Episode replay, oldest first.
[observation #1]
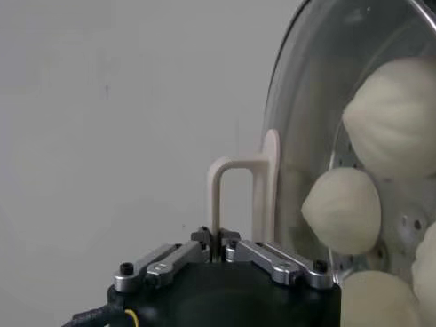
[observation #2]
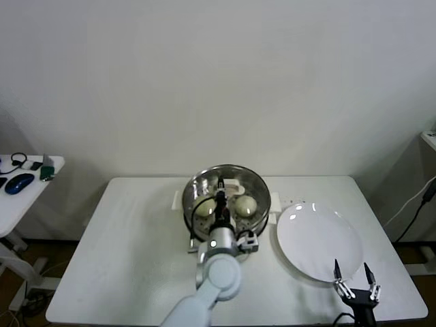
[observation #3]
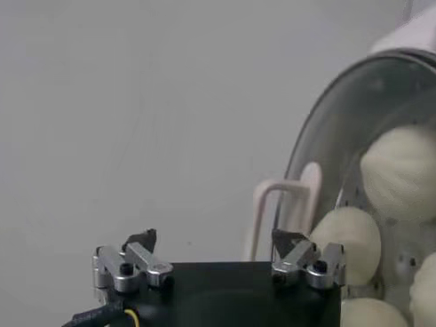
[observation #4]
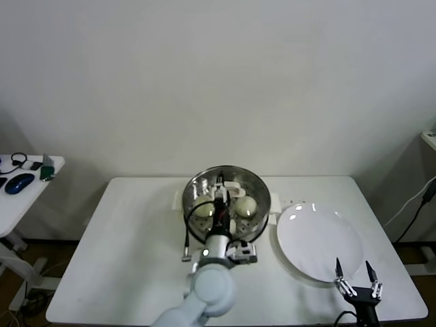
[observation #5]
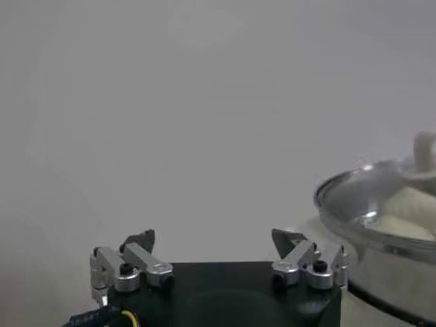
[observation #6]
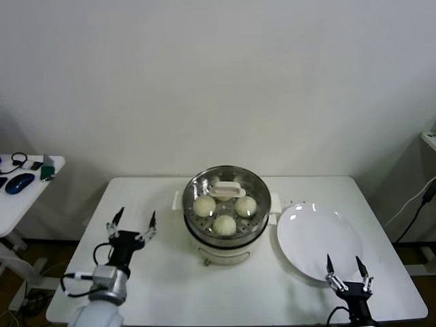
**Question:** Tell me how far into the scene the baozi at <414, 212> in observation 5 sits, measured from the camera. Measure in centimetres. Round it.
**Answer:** I'd say 37 cm.

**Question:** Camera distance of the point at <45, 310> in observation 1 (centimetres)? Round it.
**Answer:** Roughly 50 cm.

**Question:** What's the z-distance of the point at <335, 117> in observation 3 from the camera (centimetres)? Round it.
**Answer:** Estimated at 30 cm.

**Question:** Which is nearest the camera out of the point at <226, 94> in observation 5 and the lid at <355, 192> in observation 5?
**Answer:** The lid at <355, 192> in observation 5, I think.

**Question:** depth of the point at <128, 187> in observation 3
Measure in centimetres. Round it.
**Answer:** I'd say 51 cm.

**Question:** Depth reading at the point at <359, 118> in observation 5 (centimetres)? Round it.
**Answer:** Its depth is about 60 cm.

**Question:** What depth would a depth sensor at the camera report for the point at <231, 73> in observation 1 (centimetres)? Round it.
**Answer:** Close to 48 cm.

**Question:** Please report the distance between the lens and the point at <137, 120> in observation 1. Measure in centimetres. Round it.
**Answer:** Close to 47 cm.

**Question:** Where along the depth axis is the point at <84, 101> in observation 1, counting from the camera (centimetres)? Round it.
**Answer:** Close to 46 cm.

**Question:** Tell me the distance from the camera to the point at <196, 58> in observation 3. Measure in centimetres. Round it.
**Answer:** About 52 cm.

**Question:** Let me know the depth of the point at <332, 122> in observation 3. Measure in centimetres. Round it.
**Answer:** Its depth is about 31 cm.

